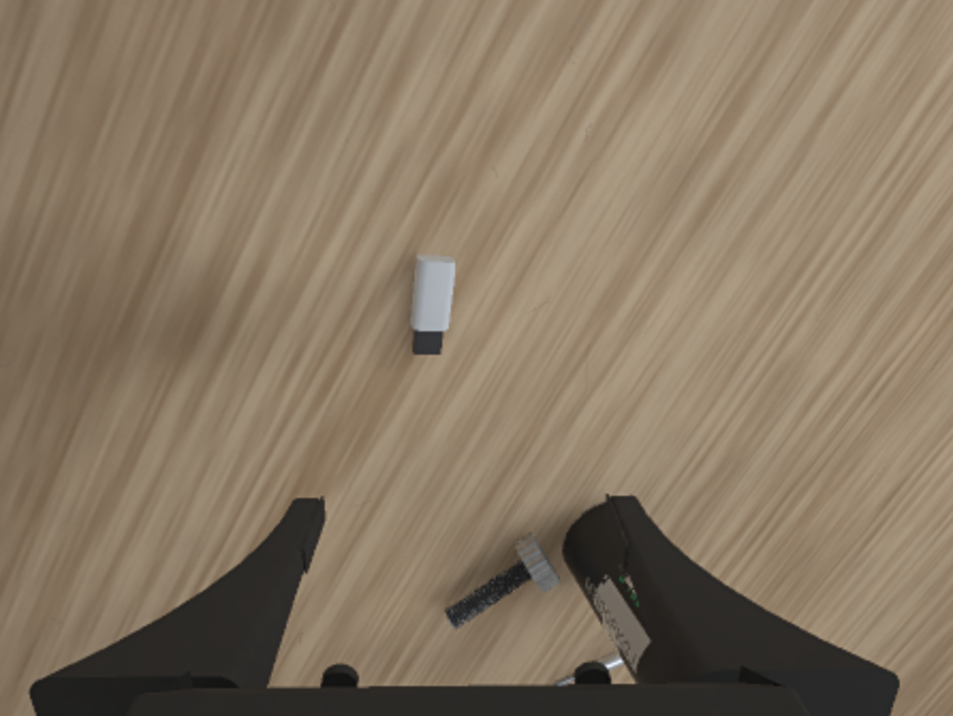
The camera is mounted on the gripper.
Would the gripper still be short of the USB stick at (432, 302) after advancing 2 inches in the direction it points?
Yes
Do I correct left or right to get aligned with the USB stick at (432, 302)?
Left
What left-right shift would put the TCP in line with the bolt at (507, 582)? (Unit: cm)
2.2 centimetres to the right
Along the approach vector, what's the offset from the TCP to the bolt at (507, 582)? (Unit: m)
0.129 metres
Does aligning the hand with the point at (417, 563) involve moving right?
No
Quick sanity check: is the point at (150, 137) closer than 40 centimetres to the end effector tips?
Yes
